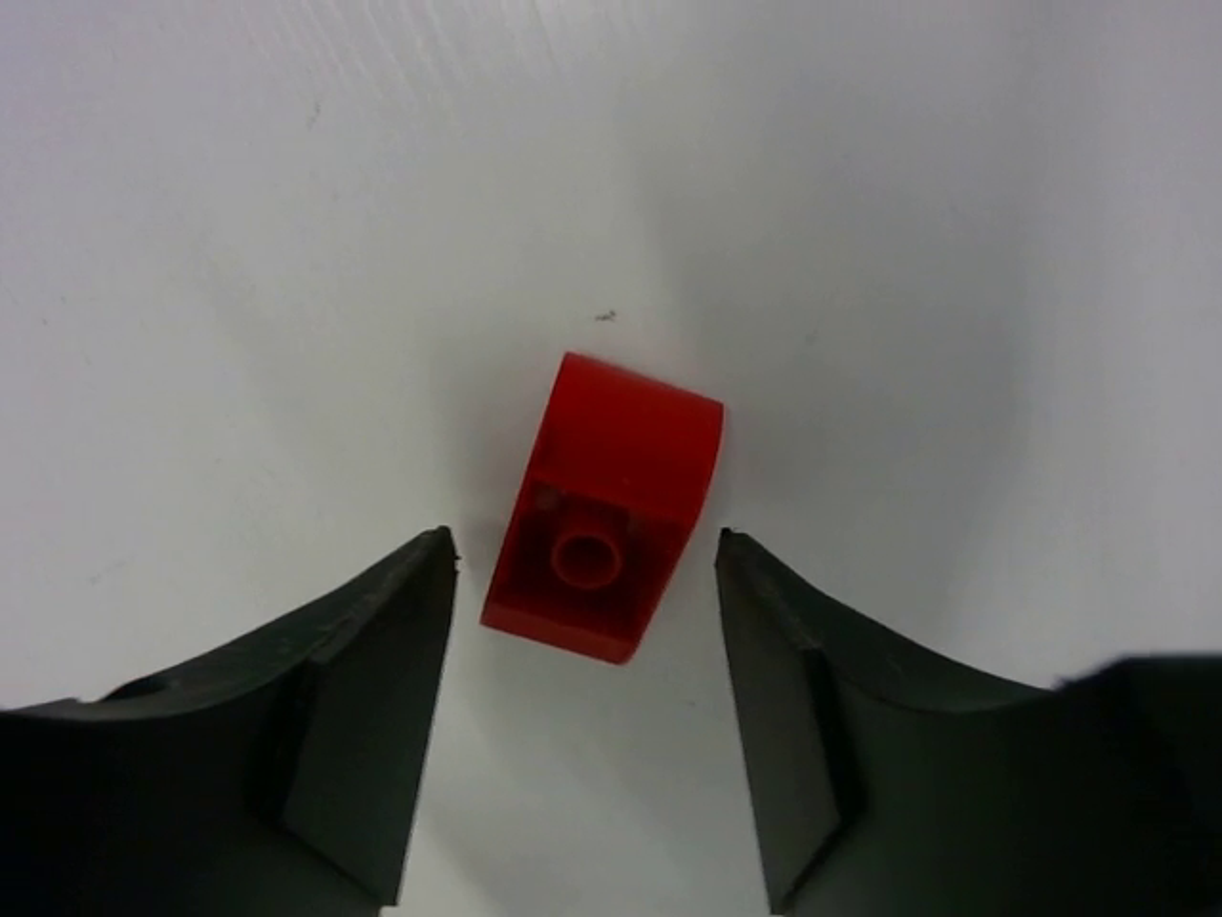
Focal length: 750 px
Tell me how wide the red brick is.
3 centimetres
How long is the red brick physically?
6 centimetres
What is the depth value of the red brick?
14 centimetres
